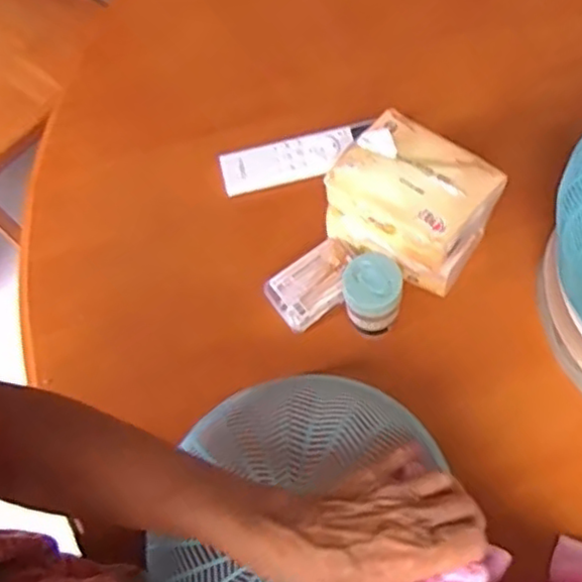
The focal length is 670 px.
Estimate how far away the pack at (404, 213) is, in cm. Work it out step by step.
Endpoints: (336, 158), (480, 239)
Physical size ≈ 14.6 cm
Size in the image = √((480 − 336)² + (239 − 158)²) = 165 px
Depth = focal length × physical size / size in the image = 670 × 14.6 / 165 = 59.3 cm
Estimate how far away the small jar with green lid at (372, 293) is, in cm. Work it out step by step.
Endpoints: (372, 251), (372, 335)
Physical size ≈ 7.2 cm
Size in the image = 335 − 251 = 84 px
Depth = focal length × physical size / size in the image = 670 × 7.2 / 84 = 57.4 cm
